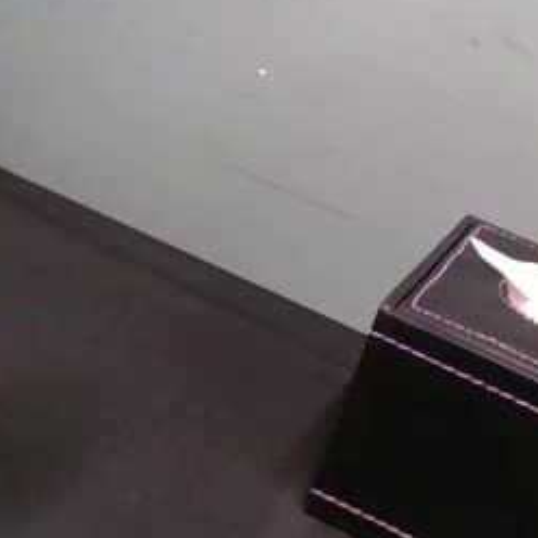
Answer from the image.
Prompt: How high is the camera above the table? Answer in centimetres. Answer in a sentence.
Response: The camera is 23 centimetres above the table.

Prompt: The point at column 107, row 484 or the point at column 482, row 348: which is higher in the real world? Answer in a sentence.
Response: The one that's higher is the point at column 482, row 348.

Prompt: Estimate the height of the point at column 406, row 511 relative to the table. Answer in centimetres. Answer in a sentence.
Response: The point at column 406, row 511 is 2 centimetres above the table.

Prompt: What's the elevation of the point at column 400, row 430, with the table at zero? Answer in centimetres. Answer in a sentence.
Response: The point at column 400, row 430 is 5 centimetres above the table.

